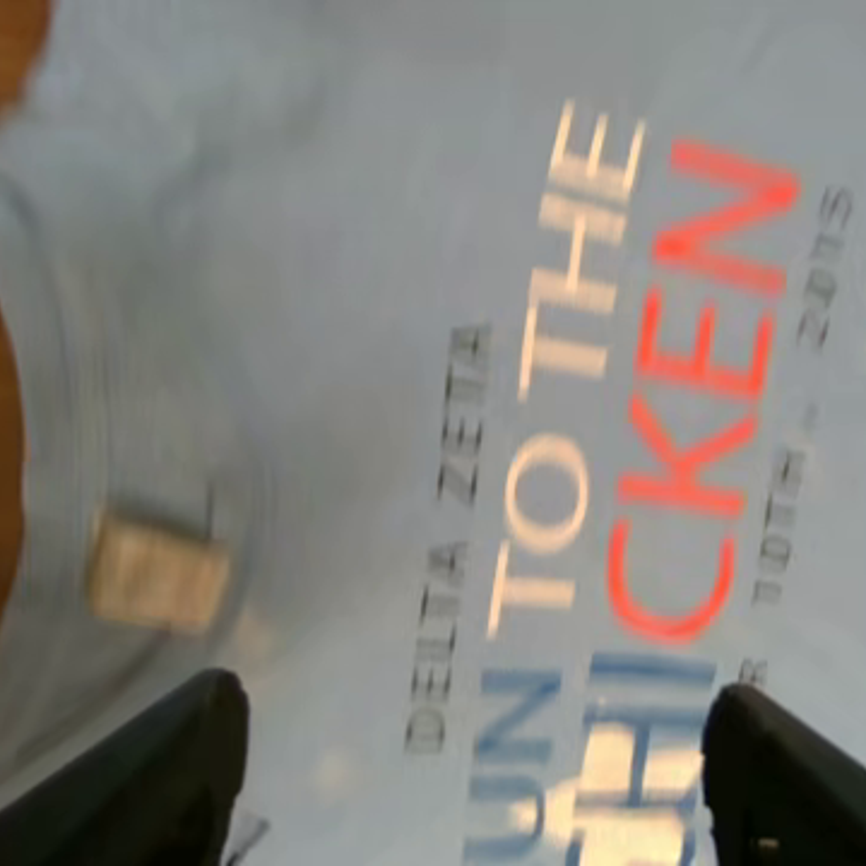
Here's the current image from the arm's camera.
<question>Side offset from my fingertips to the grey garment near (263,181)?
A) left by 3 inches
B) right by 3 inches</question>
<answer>A</answer>
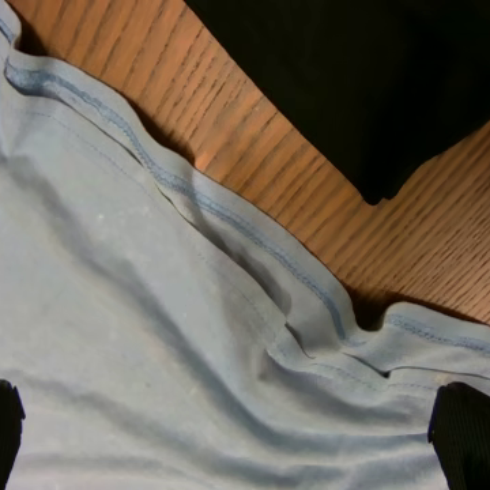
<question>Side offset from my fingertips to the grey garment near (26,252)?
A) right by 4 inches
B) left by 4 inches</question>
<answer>B</answer>
